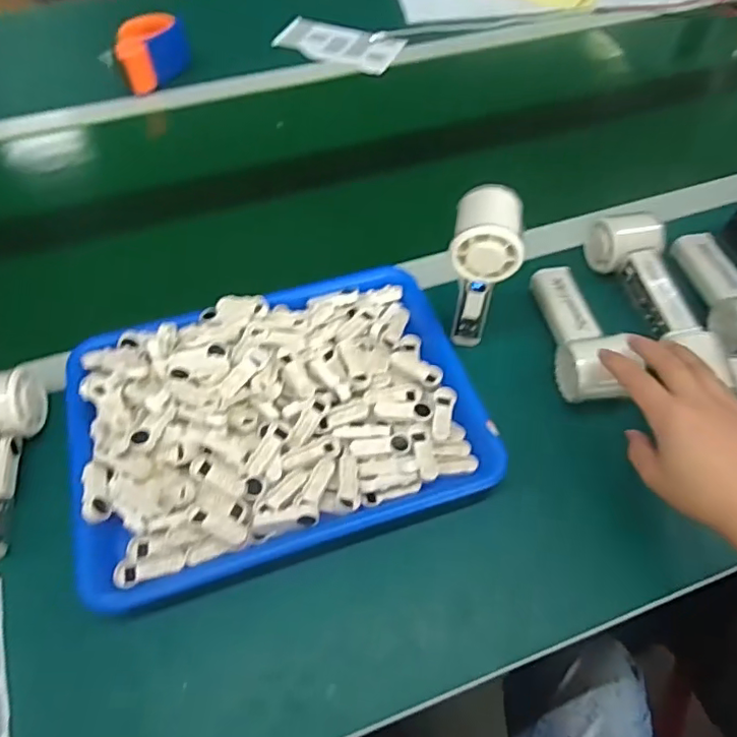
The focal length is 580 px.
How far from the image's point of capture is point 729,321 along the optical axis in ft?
1.742

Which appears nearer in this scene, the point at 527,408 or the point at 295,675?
the point at 295,675

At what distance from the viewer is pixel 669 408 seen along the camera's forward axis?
40.8 centimetres

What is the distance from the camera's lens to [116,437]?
1.524ft

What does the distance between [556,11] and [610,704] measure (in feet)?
3.288

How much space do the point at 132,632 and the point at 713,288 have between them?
59.4cm

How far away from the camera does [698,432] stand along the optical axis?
39.4 cm

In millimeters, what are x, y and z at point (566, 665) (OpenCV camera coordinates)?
(207, 311, 607)

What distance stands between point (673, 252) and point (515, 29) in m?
0.514

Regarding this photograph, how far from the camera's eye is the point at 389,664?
1.348ft

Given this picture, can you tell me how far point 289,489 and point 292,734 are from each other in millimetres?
166

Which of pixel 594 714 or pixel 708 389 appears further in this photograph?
pixel 594 714

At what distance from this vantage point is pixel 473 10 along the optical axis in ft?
3.137

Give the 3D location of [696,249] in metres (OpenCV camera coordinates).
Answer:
(0.339, -0.123, 0.597)

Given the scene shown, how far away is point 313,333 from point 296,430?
0.095 meters

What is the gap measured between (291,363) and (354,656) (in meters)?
0.239

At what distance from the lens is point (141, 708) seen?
1.267 feet

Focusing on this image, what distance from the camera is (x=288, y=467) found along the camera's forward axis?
474 mm

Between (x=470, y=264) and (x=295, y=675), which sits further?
(x=470, y=264)

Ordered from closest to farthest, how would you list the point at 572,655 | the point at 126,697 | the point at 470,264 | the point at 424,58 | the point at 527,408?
the point at 126,697 → the point at 470,264 → the point at 527,408 → the point at 572,655 → the point at 424,58

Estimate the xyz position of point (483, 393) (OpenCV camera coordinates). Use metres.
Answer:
(0.112, 0.025, 0.564)

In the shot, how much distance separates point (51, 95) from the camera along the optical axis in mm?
1089

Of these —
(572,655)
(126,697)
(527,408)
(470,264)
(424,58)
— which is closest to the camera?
(126,697)
